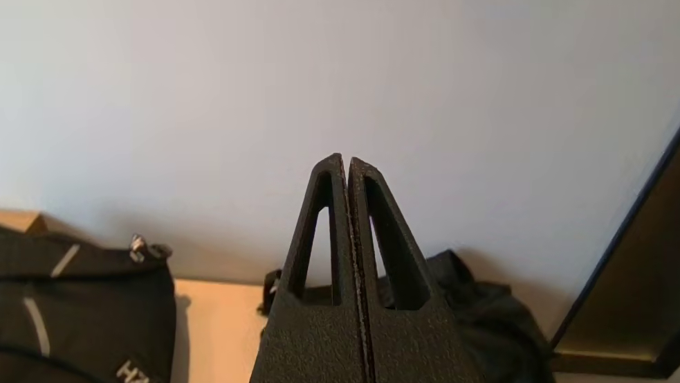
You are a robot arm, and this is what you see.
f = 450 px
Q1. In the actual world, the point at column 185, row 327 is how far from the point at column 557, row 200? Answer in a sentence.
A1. The real-world distance between the point at column 185, row 327 and the point at column 557, row 200 is approximately 0.662 metres.

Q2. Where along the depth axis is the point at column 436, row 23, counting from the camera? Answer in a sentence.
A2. From where the picture was taken, the point at column 436, row 23 is about 0.572 metres away.

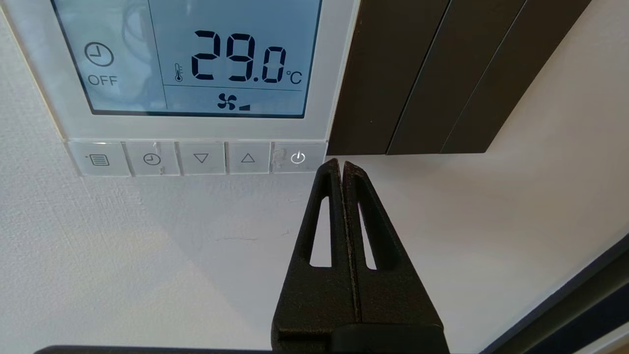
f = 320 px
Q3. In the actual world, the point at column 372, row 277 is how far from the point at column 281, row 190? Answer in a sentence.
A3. The real-world distance between the point at column 372, row 277 and the point at column 281, row 190 is approximately 0.083 metres.

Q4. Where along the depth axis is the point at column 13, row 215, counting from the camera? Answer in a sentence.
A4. From where the picture was taken, the point at column 13, row 215 is about 0.130 metres away.

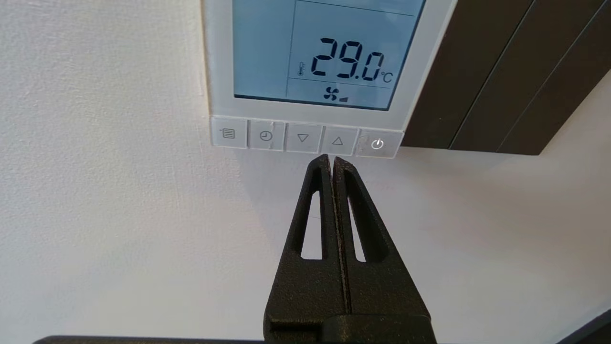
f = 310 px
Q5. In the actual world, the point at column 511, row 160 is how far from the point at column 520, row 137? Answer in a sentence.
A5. The real-world distance between the point at column 511, row 160 and the point at column 520, row 137 is approximately 0.022 metres.

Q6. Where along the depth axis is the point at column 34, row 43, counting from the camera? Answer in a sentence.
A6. From where the picture was taken, the point at column 34, row 43 is about 0.119 metres away.

